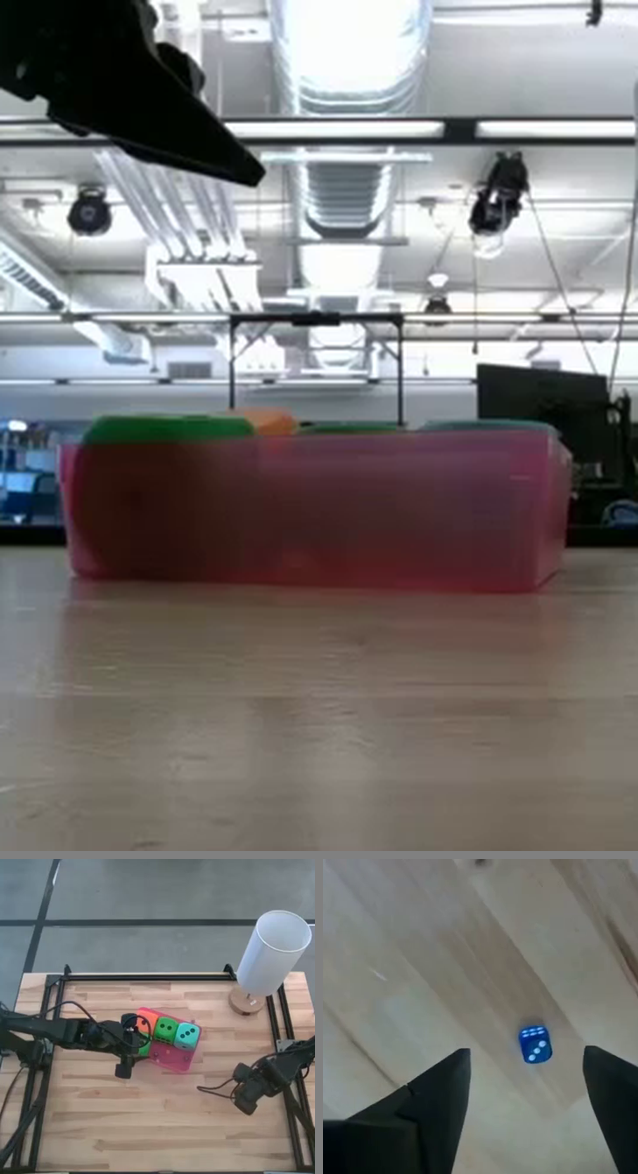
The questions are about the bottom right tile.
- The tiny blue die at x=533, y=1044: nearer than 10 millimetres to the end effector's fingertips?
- No.
